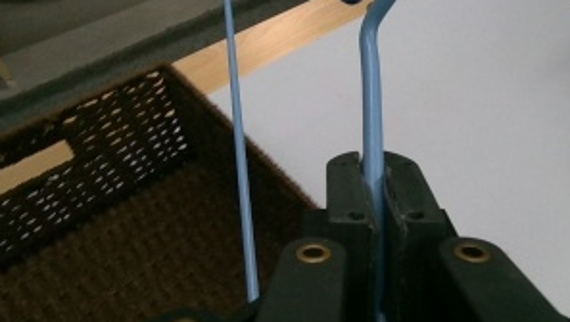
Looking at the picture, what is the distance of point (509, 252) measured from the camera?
1.178 feet

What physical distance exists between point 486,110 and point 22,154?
45.0 centimetres

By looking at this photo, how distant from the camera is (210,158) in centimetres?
38.5

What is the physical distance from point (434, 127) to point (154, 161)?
0.963 feet

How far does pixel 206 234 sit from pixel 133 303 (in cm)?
7.8

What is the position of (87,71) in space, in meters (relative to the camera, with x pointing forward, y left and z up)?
(1.396, 0.631, 0.287)

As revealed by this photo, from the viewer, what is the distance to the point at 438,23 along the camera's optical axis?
1.842ft

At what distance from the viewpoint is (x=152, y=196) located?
1.307 feet

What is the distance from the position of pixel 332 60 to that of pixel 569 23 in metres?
0.363

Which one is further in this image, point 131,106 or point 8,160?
point 131,106

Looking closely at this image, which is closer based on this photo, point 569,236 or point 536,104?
point 569,236

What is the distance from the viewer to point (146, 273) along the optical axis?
0.354 metres

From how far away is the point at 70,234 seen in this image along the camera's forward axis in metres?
0.376

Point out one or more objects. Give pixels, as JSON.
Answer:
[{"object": "hanger", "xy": [371, 125]}]

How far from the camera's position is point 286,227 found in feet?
1.051

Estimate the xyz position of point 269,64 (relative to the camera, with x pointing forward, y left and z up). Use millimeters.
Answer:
(511, 17, 118)

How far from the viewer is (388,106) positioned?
0.469 metres

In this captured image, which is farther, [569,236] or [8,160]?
[569,236]
